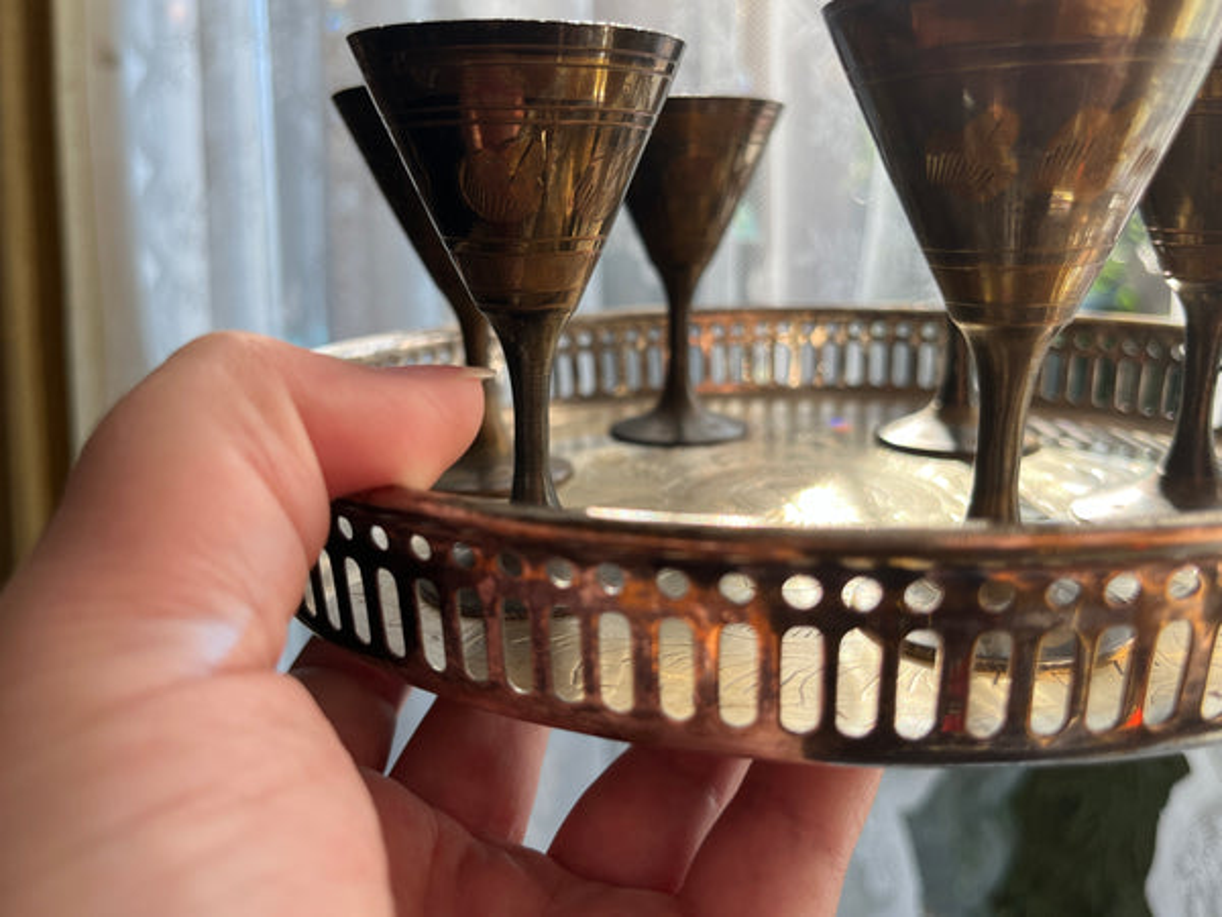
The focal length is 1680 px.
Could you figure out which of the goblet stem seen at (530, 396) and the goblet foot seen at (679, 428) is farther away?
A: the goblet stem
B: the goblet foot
B

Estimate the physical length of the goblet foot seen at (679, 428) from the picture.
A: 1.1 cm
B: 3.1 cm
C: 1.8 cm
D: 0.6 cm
B

